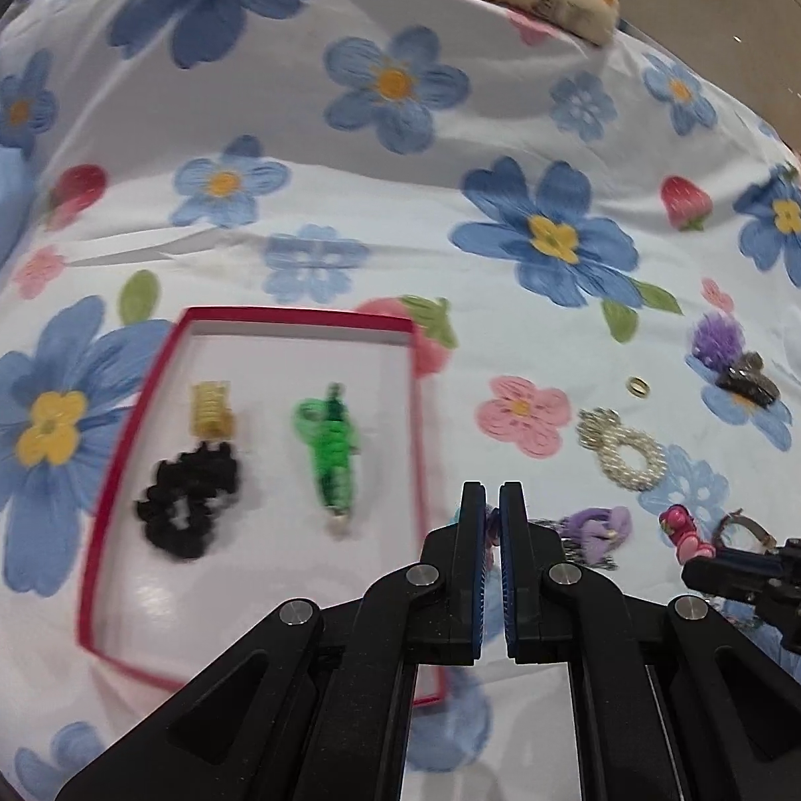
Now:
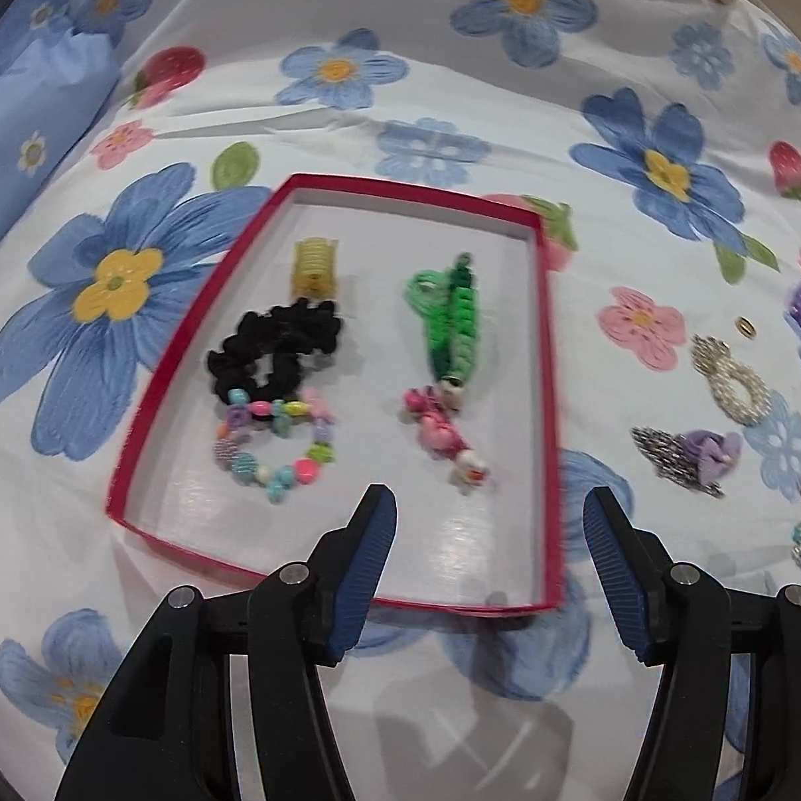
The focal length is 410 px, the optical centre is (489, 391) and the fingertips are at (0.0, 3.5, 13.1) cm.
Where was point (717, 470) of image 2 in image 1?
[604, 547]
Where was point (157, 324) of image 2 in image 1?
[90, 470]
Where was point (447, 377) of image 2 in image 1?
[331, 507]
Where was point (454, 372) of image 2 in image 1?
[336, 501]
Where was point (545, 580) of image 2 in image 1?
[438, 674]
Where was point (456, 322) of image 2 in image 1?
[330, 455]
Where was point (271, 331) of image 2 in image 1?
[182, 476]
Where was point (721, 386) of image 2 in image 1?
[608, 459]
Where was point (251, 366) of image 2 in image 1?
[171, 509]
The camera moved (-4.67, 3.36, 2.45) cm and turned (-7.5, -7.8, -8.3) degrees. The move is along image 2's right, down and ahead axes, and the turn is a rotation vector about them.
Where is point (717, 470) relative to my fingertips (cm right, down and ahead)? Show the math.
In image 1: (604, 547)
Lens distortion: too large to triangulate
Depth by eye ≈ 22.6 cm
Right of the camera ≈ 14.3 cm
Down from the camera ≈ 5.0 cm
From the fingertips = (right, down, depth) - fingertips = (14.3, 5.0, 22.6) - (0.0, 3.5, 13.1) = (14.3, 1.5, 9.5) cm
Would closing now pinch that exact spot? no
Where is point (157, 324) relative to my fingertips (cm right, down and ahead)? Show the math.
In image 1: (90, 470)
Lens distortion: too large to triangulate
Depth by eye ≈ 19.8 cm
Right of the camera ≈ -21.4 cm
Down from the camera ≈ -4.3 cm
From the fingertips = (right, down, depth) - fingertips = (-21.4, -4.3, 19.8) - (0.0, 3.5, 13.1) = (-21.4, -7.8, 6.7) cm
Would closing now pinch that exact spot? no
